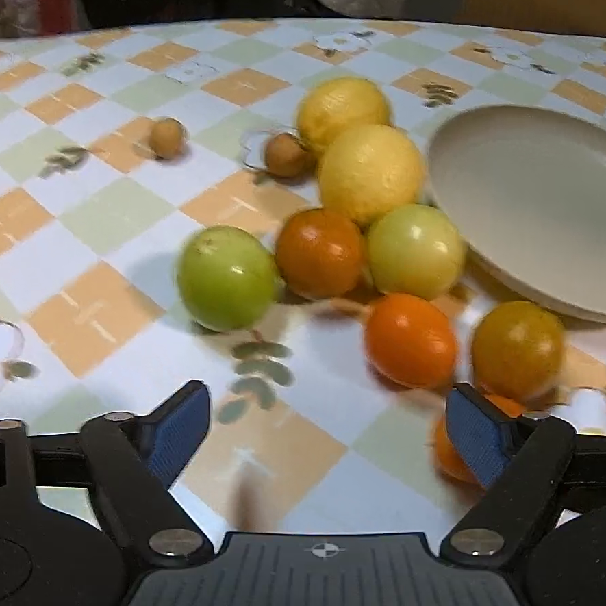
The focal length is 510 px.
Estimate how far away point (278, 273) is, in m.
0.233
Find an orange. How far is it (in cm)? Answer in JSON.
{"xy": [408, 334], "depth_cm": 20.6}
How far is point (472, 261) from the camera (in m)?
0.273
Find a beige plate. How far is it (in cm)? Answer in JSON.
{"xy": [568, 211], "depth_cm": 30.5}
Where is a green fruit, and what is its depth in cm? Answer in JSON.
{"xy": [226, 275], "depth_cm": 21.1}
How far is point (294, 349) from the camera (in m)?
0.233
